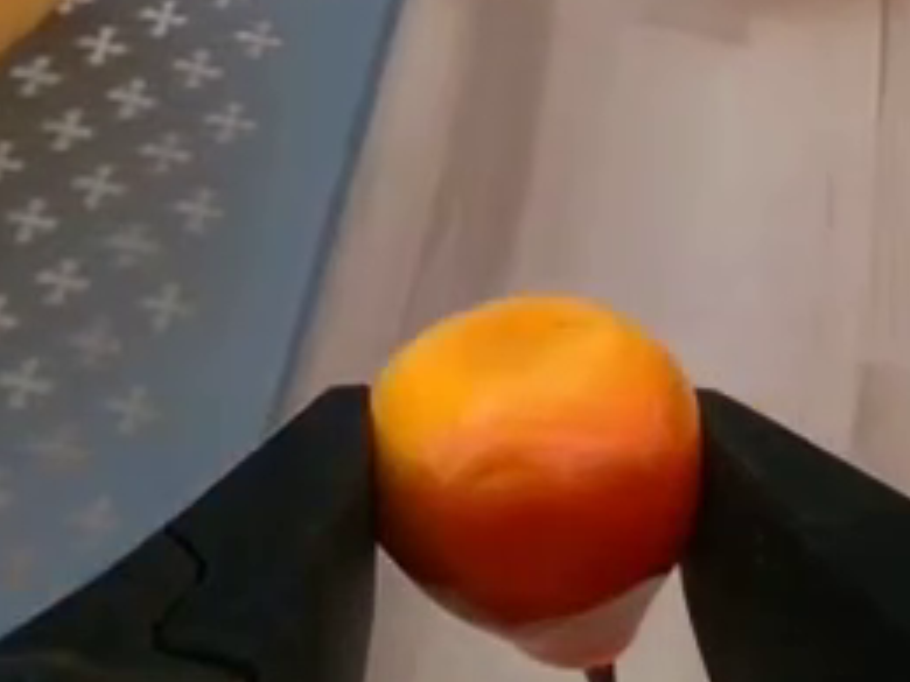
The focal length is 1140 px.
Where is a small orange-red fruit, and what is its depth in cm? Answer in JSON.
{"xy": [530, 463], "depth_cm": 8.4}
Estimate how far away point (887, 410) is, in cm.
33.4
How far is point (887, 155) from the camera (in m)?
0.371
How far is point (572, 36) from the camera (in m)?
0.376
